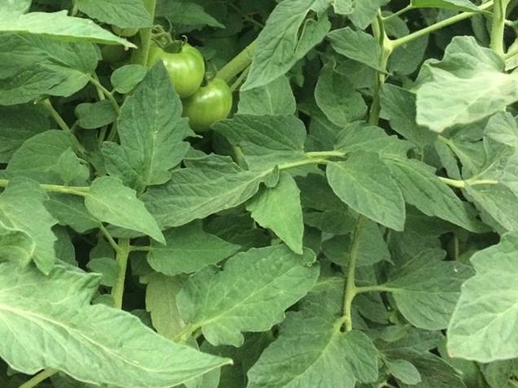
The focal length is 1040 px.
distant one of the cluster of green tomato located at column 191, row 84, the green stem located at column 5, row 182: The cluster of green tomato.
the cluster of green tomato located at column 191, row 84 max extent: 76 mm.
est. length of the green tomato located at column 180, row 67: 47 mm.
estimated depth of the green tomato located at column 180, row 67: 789 mm.
